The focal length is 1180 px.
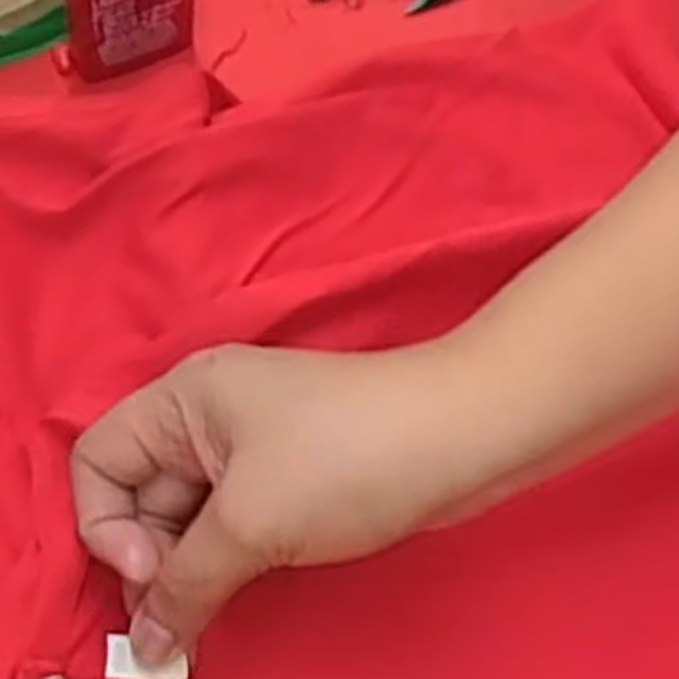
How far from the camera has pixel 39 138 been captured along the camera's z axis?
1.457 feet

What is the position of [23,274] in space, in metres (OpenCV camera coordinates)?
(-0.122, -0.025, 0.447)

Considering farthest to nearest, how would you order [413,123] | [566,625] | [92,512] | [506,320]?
[413,123] > [566,625] > [92,512] > [506,320]

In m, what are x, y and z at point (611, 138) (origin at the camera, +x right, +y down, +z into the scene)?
(0.118, -0.088, 0.524)

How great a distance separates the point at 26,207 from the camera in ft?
1.477

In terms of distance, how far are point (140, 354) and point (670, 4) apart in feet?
0.983

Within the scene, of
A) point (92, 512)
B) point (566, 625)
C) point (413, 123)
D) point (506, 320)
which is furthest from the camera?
point (413, 123)

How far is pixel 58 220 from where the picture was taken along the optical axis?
45.1 centimetres

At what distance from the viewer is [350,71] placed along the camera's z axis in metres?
0.507

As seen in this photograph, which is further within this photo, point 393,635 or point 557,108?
point 557,108

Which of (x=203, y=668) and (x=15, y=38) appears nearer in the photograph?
(x=203, y=668)

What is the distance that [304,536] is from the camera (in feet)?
1.099

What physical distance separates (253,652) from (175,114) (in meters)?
0.205

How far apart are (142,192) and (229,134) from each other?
42 millimetres

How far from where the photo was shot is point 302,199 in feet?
1.573

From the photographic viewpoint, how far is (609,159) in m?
0.521

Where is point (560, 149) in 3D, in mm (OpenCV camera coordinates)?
(96, -83, 520)

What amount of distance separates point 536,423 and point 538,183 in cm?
20.2

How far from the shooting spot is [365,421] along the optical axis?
337 mm

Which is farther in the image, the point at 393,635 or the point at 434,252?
the point at 434,252

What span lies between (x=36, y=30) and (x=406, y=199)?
0.185 meters

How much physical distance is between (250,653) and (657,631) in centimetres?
14.0

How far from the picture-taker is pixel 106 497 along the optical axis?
376mm
